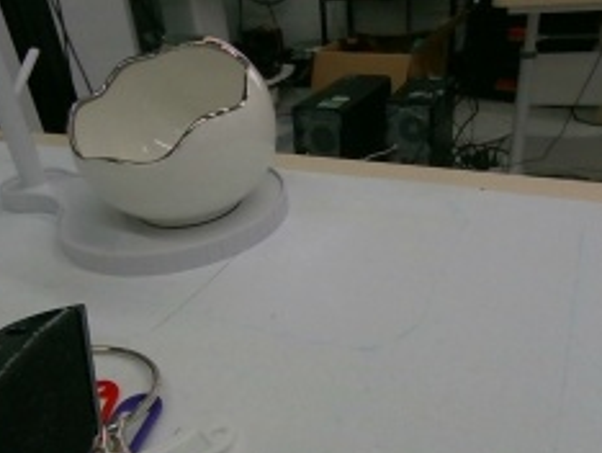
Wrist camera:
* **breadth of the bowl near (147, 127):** 125mm
